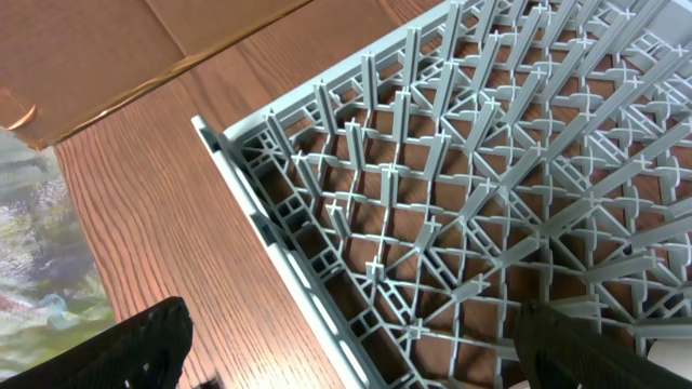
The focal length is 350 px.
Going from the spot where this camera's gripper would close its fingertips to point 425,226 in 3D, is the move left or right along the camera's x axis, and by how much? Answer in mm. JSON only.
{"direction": "right", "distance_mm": 67}

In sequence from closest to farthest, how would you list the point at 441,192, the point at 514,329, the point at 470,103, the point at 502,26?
the point at 514,329 → the point at 441,192 → the point at 470,103 → the point at 502,26

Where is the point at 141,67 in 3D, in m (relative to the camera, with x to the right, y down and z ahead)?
(-0.260, -0.160, 0.437)

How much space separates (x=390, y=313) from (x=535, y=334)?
0.243 m

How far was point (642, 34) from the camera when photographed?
1.313 ft

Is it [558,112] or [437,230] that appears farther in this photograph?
[558,112]

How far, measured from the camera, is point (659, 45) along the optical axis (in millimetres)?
393

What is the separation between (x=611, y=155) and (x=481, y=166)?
129mm

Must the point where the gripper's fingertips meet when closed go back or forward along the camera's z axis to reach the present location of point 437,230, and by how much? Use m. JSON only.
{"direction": "forward", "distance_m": 0.212}

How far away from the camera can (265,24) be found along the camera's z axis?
18.82 inches

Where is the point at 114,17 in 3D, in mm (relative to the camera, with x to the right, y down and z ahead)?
(-255, -193, 378)

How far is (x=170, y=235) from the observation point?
1.256 ft

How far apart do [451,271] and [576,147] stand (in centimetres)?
18.7

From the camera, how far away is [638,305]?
302mm

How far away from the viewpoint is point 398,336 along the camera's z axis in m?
0.309

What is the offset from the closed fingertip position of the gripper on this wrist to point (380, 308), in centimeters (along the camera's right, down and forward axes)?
(2.9, 6.9, 22.4)

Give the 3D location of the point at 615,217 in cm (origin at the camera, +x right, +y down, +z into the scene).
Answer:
(25.6, 2.2, 33.4)

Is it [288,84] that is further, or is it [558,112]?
[288,84]

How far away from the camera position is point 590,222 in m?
0.328

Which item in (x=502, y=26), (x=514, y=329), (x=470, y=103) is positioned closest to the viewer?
(x=514, y=329)

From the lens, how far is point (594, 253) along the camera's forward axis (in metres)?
0.321

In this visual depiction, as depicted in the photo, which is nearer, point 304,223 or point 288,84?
point 304,223

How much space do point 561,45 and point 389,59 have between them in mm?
200

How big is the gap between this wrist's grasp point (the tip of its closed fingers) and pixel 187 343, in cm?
4.5

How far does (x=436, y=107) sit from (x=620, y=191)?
0.644 feet

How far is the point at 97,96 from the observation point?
0.436 metres

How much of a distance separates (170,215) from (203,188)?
4.7 centimetres
